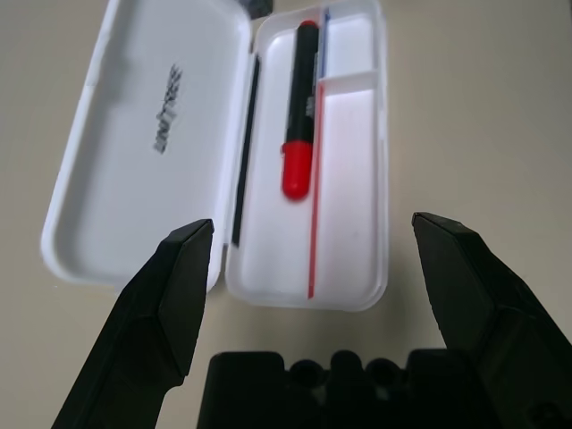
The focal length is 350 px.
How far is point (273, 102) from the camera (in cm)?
23.6
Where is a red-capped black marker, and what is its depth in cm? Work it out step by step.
Pixel: (297, 149)
Edge pixels: (290, 109), (314, 111)
Size in the image = √((314 − 290)² + (111 − 109)²) = 24 px
Actual size ≈ 1.5 cm
Depth = focal length × actual size / size in the image = 350 × 1.5 / 24 = 21.9 cm
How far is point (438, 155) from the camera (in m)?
0.196
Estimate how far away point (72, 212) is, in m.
0.151
